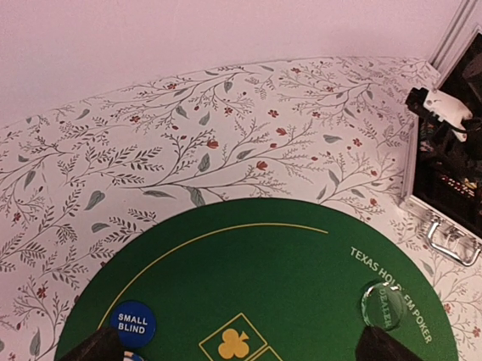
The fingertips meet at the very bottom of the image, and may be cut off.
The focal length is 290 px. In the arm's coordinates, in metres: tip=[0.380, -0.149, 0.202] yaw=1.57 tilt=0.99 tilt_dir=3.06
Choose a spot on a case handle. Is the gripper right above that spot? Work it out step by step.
Case handle: pixel (436, 222)
Going straight down, the gripper lands at: (216, 352)
Gap right in the picture ≈ 0.301 m
Gap up in the picture ≈ 0.146 m
Picture right, in the arm's axes = (cos(yaw), sin(yaw)) = (cos(1.57), sin(1.57)) = (0.001, 1.000)
Picture up, in the arm's axes = (-sin(yaw), cos(yaw)) = (-1.000, 0.001)
Move = gap right × picture right + gap up × picture up = 0.301 × (0.001, 1.000) + 0.146 × (-1.000, 0.001) = (-0.146, 0.301) m
Target = tip + move = (0.380, -0.149) + (-0.146, 0.301) = (0.234, 0.152) m
Distance to move = √((-0.146)² + 0.301²) = 0.335 m
Lined up (within 0.02 m)? 0.335 ≥ 0.02, so no
